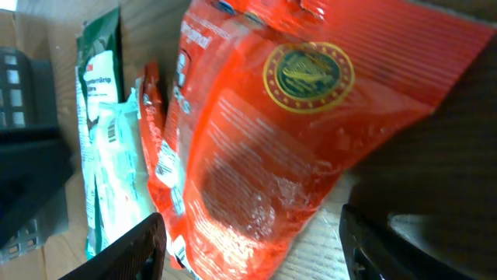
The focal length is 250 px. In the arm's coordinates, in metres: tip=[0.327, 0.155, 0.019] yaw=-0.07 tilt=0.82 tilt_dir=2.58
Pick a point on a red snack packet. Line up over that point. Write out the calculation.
Red snack packet: pixel (300, 88)
Spot straight below the gripper: (245, 231)
Gap right in the image ≈ 0.020 m
Gap up in the image ≈ 0.053 m
Image right, in the arm's axes = (cos(yaw), sin(yaw)) = (cos(-0.07), sin(-0.07)) = (0.998, -0.070)
Image up, in the arm's axes = (-sin(yaw), cos(yaw)) = (0.070, 0.998)
Move = gap right × image right + gap up × image up = 0.020 × (0.998, -0.070) + 0.053 × (0.070, 0.998) = (0.024, 0.051) m
New position = tip + move = (0.327, 0.155) + (0.024, 0.051) = (0.351, 0.206) m
Length of the move = √(0.024² + 0.051²) = 0.056 m
Lined up before moving (within 0.02 m)? 0.056 ≥ 0.02, so no
